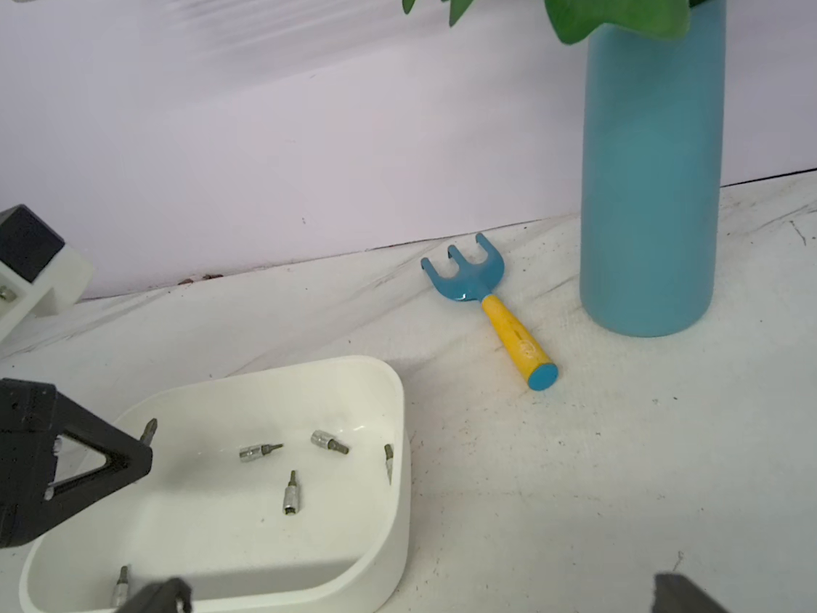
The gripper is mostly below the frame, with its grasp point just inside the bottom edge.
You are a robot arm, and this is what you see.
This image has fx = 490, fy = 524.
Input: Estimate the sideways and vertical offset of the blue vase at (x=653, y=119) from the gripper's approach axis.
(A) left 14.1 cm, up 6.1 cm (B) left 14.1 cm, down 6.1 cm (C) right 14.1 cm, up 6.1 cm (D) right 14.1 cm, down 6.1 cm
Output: C
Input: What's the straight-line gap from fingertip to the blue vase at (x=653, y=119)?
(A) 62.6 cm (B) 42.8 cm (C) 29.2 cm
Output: C
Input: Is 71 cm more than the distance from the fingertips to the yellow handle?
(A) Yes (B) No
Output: A
